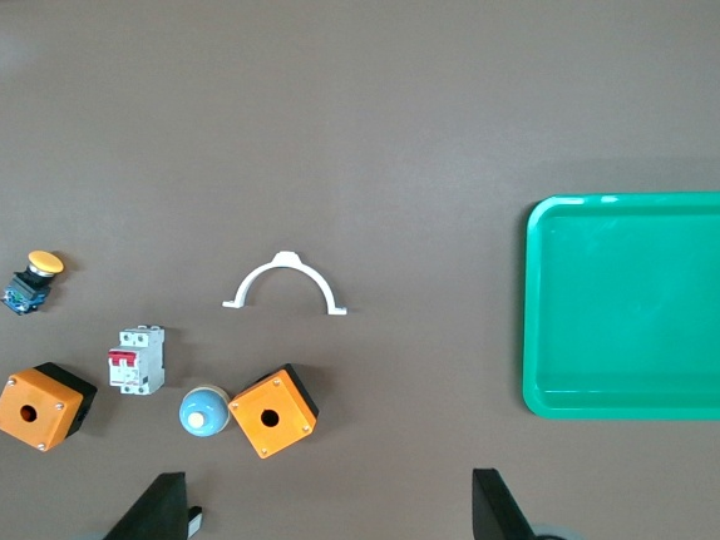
* **the orange box seen at <276, 412> lateral side:** left
* **the orange box seen at <276, 412> range from camera (inches):** 22.2
